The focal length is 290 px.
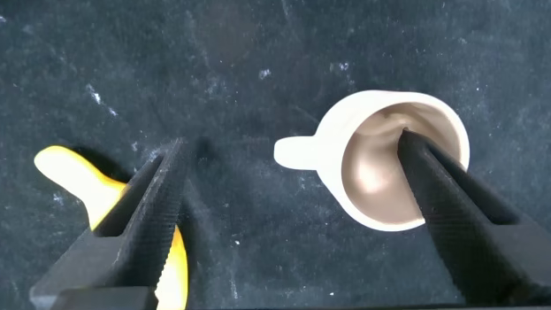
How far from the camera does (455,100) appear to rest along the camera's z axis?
0.146 meters

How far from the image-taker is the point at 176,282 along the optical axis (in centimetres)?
12.9

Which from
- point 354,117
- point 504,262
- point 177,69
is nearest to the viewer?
point 504,262

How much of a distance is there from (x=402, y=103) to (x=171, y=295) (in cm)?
12.9

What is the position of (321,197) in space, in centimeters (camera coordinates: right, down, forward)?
(2.4, 2.2, 14.9)

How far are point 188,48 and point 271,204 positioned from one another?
0.275 feet

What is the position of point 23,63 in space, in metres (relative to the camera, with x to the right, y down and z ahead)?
(-0.108, -0.039, 0.119)

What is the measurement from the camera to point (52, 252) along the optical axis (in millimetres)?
139

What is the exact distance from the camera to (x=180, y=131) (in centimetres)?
13.3

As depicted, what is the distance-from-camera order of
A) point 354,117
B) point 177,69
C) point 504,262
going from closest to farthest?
point 504,262 → point 354,117 → point 177,69

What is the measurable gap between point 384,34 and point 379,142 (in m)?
0.051

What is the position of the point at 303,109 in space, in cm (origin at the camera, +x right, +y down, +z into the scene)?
(1.4, -2.2, 13.8)

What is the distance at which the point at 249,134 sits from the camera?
13.7cm

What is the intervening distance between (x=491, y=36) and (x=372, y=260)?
0.425 ft

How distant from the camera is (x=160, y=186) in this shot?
9.2 centimetres

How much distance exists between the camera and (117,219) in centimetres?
8.0

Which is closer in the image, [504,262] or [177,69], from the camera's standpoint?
[504,262]

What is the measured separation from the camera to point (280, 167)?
5.62 inches

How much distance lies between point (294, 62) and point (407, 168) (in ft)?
0.221

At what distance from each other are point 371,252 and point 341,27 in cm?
11.9

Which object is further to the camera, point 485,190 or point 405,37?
point 405,37

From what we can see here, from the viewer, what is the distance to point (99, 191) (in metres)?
0.118

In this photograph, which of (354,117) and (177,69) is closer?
(354,117)
